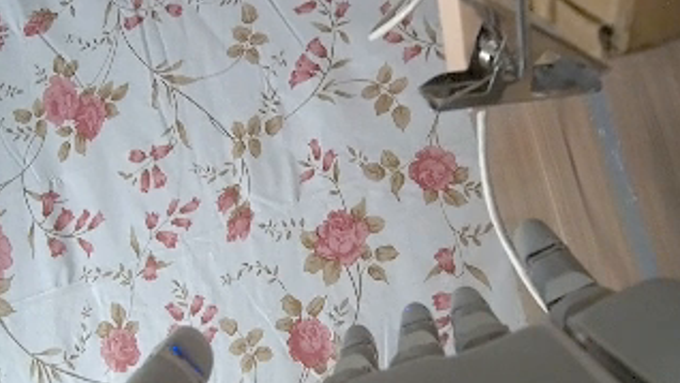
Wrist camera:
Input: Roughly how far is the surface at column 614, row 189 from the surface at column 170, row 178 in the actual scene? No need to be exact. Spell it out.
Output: Forty-five centimetres
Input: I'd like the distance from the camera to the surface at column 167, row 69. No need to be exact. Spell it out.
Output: Fifty-eight centimetres
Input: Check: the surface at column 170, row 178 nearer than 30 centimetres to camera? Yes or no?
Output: No
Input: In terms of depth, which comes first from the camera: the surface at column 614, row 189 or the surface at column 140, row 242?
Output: The surface at column 614, row 189
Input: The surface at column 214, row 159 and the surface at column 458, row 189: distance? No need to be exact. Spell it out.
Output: Twenty-seven centimetres
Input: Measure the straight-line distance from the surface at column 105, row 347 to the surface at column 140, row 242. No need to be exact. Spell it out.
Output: Twelve centimetres
